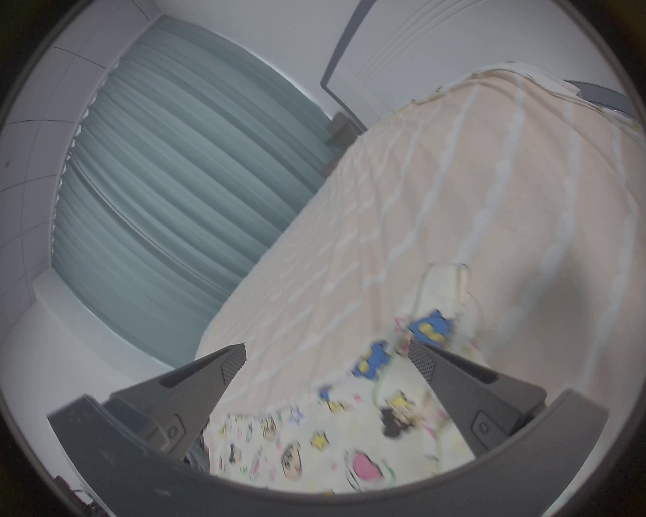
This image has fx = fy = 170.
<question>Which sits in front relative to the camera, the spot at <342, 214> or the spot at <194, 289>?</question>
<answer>The spot at <342, 214> is closer to the camera.</answer>
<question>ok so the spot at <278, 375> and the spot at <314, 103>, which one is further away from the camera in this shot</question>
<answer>The spot at <314, 103> is further away.</answer>
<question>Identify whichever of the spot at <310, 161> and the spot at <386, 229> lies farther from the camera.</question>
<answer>Looks like the spot at <310, 161>.</answer>
